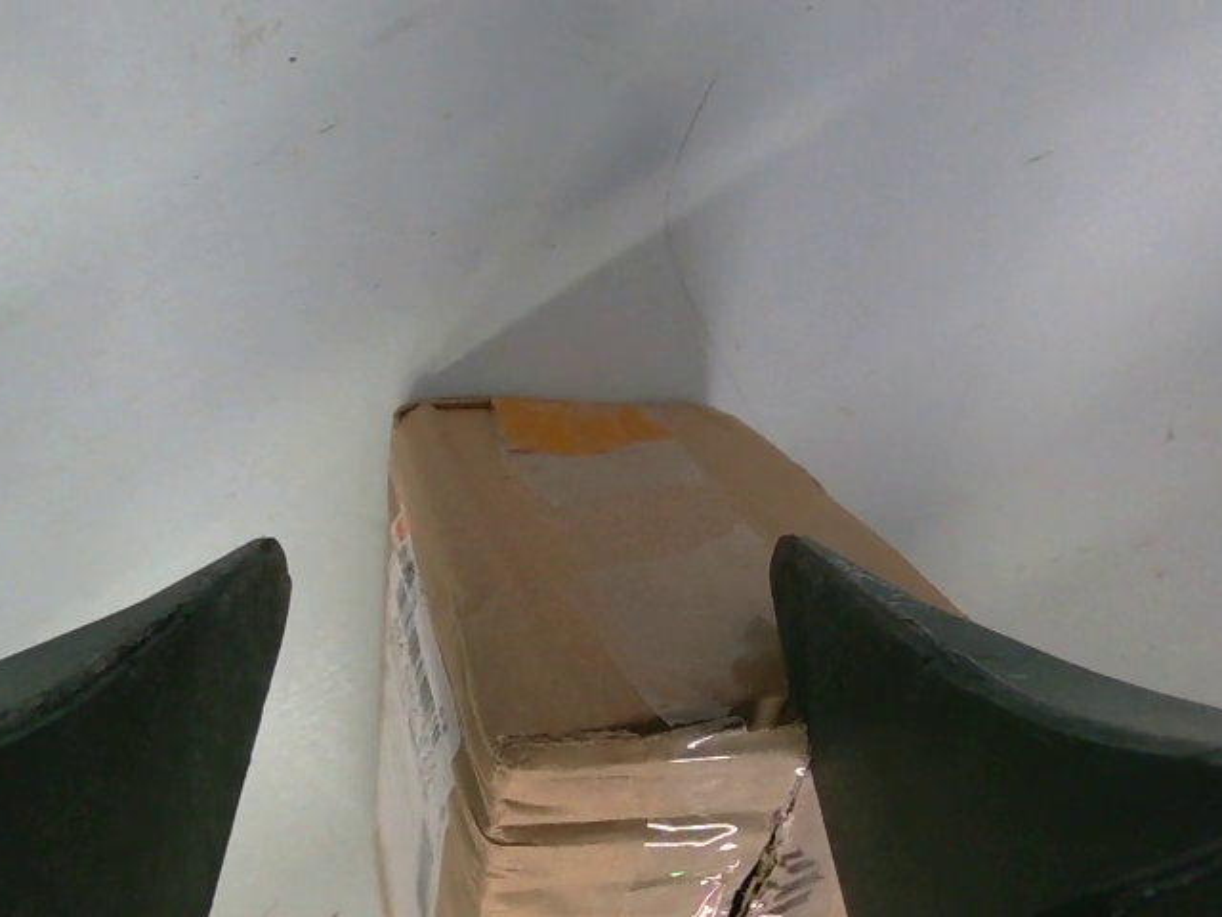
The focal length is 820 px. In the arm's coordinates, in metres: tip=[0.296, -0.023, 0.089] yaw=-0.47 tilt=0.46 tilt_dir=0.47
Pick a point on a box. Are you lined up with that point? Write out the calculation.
Box: at (592, 774)
Where the gripper would land: (443, 379)
Offset right in the picture ≈ 0.001 m
Offset up in the picture ≈ -0.020 m
Picture right, in the arm's axes = (cos(yaw), sin(yaw)) = (cos(-0.47), sin(-0.47)) = (0.892, -0.453)
Picture up, in the arm's axes = (-sin(yaw), cos(yaw)) = (0.453, 0.892)
Move = offset right × picture right + offset up × picture up = 0.001 × (0.892, -0.453) + (-0.020) × (0.453, 0.892) = (-0.008, -0.018) m
Target = tip + move = (0.296, -0.023) + (-0.008, -0.018) = (0.288, -0.041) m
Length of the move = √((-0.008)² + (-0.018)²) = 0.01970 m
Lined up (within 0.02 m)? 0.01970 < 0.02, so yes
